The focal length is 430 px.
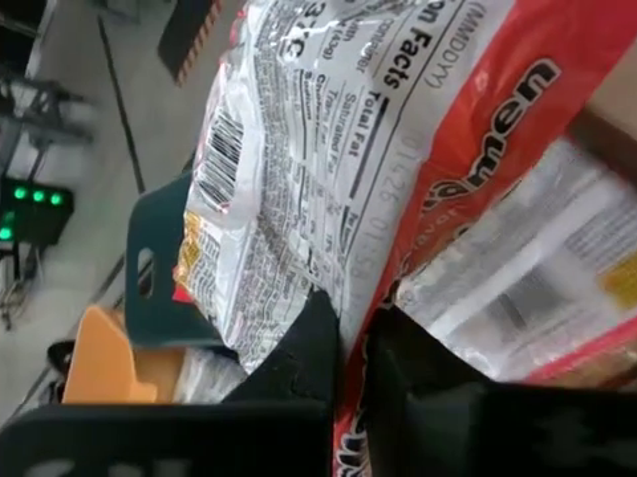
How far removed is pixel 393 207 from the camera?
0.08 m

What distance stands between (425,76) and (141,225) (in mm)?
386

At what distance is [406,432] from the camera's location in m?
0.06

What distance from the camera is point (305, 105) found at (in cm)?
8.9

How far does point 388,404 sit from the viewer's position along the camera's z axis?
2.80 inches

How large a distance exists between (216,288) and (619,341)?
0.13m

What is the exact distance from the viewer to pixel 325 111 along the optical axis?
0.09 metres

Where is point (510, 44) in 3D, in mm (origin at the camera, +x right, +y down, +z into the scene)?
(31, -32, 71)

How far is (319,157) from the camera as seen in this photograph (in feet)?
0.29

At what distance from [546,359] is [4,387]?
177.07 inches

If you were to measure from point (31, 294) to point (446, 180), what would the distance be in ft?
13.62

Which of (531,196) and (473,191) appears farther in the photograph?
(531,196)

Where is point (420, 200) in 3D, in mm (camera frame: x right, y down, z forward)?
(18, -7, 79)

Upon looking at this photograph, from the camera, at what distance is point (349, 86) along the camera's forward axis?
3.18 inches

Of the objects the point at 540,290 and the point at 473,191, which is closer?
the point at 473,191

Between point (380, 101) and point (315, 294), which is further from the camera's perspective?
point (315, 294)

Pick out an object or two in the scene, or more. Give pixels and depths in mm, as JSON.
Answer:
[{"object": "orange packet", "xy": [406, 172], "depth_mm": 77}]

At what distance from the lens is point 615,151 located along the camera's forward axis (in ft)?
0.50
